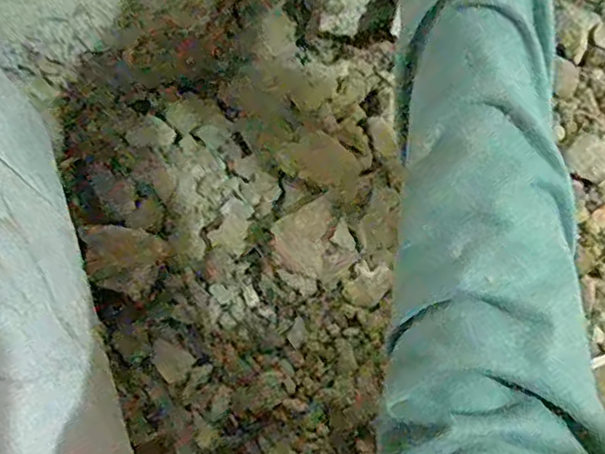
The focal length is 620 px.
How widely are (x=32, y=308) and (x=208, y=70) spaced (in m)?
0.331

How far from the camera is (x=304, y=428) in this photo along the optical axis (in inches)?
21.61

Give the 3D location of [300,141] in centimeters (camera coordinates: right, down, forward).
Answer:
(-0.2, -8.1, 58.7)

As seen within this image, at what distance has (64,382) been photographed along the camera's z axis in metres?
0.389

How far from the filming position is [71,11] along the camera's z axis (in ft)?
1.513

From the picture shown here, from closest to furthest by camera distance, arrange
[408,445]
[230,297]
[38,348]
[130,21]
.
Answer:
1. [408,445]
2. [38,348]
3. [130,21]
4. [230,297]

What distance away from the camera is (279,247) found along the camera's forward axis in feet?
1.885

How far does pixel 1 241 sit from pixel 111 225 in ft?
0.757

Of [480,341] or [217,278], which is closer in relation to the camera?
[480,341]

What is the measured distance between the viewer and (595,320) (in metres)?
0.583

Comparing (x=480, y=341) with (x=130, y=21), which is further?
(x=130, y=21)

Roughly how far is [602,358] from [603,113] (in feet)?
0.808

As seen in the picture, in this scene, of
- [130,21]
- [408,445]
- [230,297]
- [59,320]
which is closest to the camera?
[408,445]

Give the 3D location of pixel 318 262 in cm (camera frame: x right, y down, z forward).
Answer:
(1.4, 3.3, 57.7)

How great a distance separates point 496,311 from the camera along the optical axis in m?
0.249

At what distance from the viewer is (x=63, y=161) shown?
1.987ft

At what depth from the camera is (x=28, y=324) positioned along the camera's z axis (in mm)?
361

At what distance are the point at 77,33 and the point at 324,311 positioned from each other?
315 mm

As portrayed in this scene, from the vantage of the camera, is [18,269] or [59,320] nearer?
[18,269]

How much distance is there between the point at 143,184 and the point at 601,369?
1.565 ft

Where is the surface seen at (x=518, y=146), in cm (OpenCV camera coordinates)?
(8.9, -3.3, 25.3)

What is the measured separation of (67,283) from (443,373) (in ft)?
1.077

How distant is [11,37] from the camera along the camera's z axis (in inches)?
18.27
